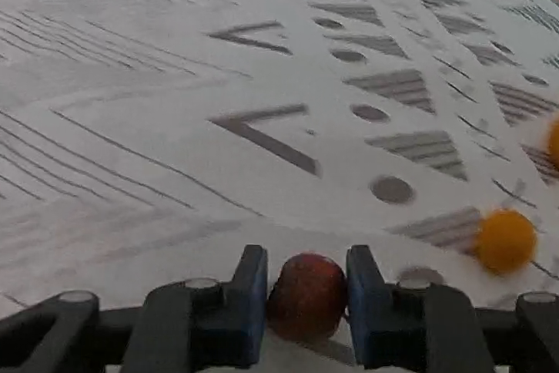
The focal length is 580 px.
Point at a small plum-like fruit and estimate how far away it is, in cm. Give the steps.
Location: (308, 299)
Opposite edges: (291, 340), (326, 258)
Size in the image = sqrt((326 - 291)^2 + (340 - 258)^2) = 89 px
Physical size: about 2.1 cm
Depth = focal length * physical size / size in the image = 580 * 2.1 / 89 = 13.7 cm
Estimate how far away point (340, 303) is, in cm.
12.8
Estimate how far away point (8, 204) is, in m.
0.172
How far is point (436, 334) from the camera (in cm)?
8.5
